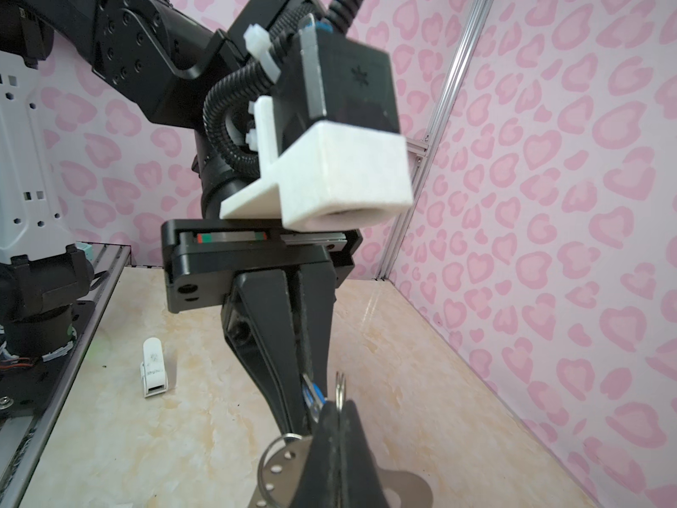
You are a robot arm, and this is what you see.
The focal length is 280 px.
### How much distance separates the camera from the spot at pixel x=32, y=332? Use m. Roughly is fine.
0.35

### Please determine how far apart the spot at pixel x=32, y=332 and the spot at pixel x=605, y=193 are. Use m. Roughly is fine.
0.87

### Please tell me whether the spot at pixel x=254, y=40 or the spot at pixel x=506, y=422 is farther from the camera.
spot at pixel x=506, y=422

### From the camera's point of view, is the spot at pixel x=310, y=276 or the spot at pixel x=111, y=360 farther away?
spot at pixel x=111, y=360

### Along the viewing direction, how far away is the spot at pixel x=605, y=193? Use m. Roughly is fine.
0.50

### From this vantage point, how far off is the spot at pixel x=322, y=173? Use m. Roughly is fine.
0.07

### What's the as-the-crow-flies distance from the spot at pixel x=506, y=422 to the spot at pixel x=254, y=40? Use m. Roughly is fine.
0.66

